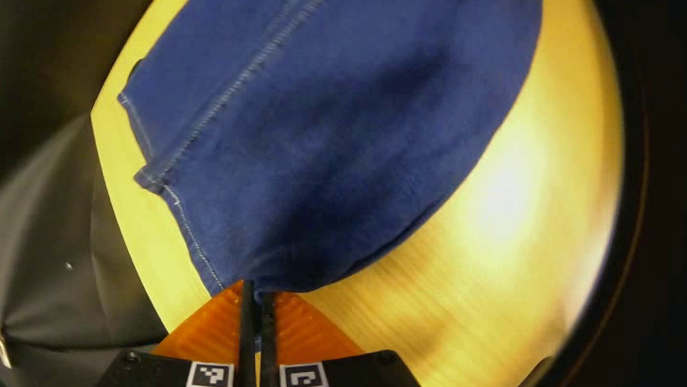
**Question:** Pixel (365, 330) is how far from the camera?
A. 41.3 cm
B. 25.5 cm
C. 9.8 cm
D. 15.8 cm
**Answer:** D. 15.8 cm

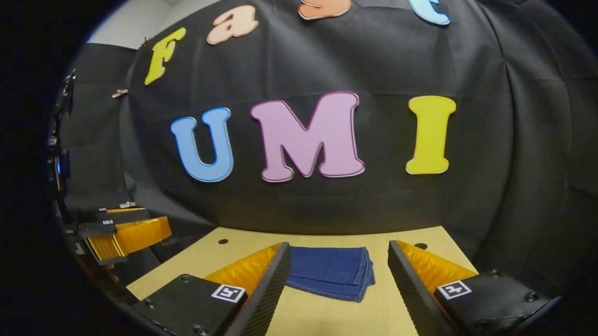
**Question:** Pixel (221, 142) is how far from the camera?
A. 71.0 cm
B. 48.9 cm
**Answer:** A. 71.0 cm

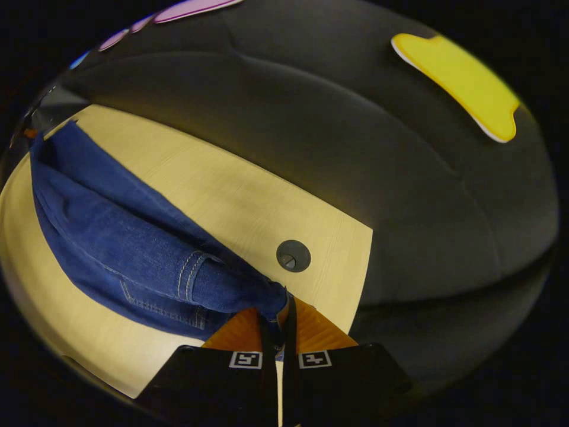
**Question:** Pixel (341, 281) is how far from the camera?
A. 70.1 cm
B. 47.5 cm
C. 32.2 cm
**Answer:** C. 32.2 cm

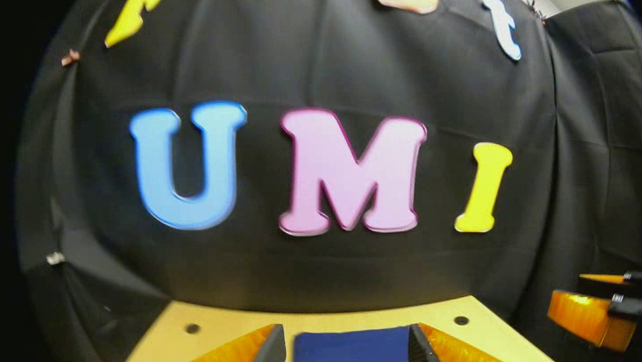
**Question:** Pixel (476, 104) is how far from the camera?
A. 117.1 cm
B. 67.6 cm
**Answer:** B. 67.6 cm

